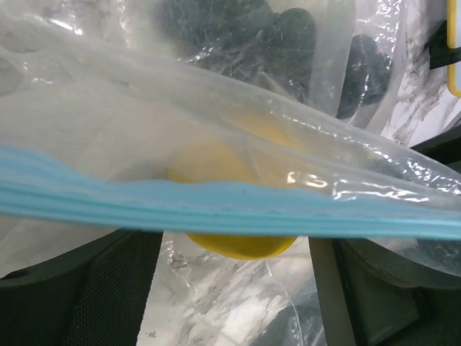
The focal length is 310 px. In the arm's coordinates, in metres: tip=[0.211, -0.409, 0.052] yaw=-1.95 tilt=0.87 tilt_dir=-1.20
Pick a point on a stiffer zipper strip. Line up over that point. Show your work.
Stiffer zipper strip: pixel (230, 210)
Spot straight below the gripper: (234, 215)
Gap right in the picture ≈ -0.017 m
Gap up in the picture ≈ 0.015 m
Picture right, in the arm's axes = (cos(yaw), sin(yaw)) = (cos(-1.95), sin(-1.95)) = (-0.370, -0.929)
Picture up, in the arm's axes = (-sin(yaw), cos(yaw)) = (0.929, -0.370)
Move = gap right · picture right + gap up · picture up = -0.017 · (-0.370, -0.929) + 0.015 · (0.929, -0.370) = (0.020, 0.010) m
New position = tip + move = (0.211, -0.409) + (0.020, 0.010) = (0.231, -0.399) m
Length of the move = √(0.020² + 0.010²) = 0.022 m
Lined up to begin with (within 0.02 m)? 0.022 ≥ 0.02, so no
